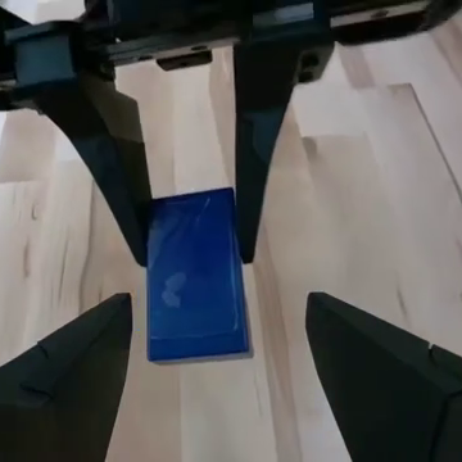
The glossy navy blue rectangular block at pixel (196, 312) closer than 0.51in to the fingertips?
No.
